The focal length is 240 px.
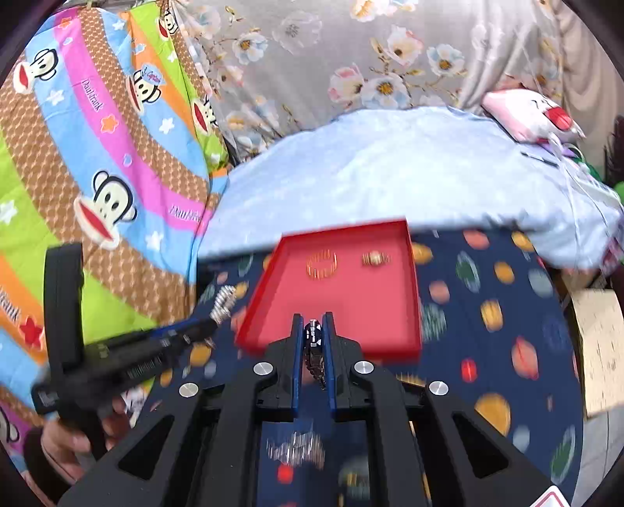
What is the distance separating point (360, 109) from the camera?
0.95 metres

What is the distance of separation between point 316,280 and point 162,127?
80.8 cm

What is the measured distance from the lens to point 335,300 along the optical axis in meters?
0.38

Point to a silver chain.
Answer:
(296, 447)

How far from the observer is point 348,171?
0.64 meters

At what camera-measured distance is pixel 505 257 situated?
1.024ft

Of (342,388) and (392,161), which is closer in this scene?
(342,388)

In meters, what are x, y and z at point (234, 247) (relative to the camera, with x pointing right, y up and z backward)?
(-0.180, 0.036, -0.534)

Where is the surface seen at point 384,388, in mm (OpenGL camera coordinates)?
(22, -40, -67)

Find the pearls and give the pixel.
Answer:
(223, 302)

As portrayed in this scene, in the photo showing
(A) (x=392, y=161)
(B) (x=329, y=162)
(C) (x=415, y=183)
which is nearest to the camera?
(C) (x=415, y=183)

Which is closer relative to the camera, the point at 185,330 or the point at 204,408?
the point at 204,408

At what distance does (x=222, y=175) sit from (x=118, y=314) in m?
0.68

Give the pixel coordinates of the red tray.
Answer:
(412, 281)

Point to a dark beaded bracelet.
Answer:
(314,351)

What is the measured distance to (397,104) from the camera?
2.912 ft

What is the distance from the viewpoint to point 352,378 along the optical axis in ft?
0.25

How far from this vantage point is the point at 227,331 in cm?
39.7

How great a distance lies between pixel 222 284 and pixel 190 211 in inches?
11.88

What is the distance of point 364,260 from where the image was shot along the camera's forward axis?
408mm

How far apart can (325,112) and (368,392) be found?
46.92 inches

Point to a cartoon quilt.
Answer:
(96, 156)
